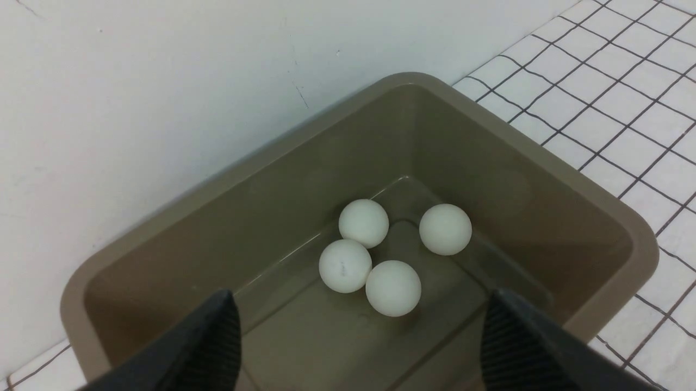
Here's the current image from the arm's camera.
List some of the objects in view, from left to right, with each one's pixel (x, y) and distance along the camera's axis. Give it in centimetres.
1. white ball: [345, 266]; 35.7 cm
2. white ball: [365, 221]; 37.7 cm
3. white ball: [393, 288]; 33.9 cm
4. white ball: [445, 229]; 36.9 cm
5. brown plastic bin: [545, 232]; 35.0 cm

